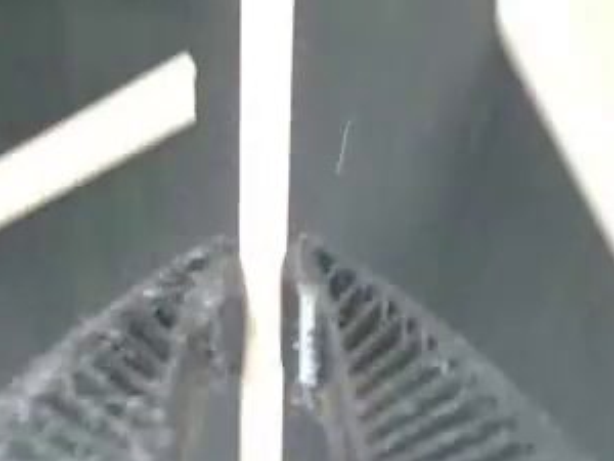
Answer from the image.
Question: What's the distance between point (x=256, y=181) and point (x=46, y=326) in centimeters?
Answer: Best guess: 9.0 cm.

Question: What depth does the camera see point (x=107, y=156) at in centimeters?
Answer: It's roughly 20.6 cm from the lens.

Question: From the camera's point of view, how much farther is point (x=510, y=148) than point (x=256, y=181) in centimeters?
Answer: Roughly 9.8 cm.

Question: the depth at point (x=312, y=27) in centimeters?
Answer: It's 21.8 cm away.

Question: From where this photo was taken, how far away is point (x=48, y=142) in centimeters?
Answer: It's roughly 20.3 cm from the lens.

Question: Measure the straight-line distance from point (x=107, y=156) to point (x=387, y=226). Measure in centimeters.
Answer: Straight line: 6.7 cm.

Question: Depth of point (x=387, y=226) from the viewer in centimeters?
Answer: Estimated at 22.2 cm.

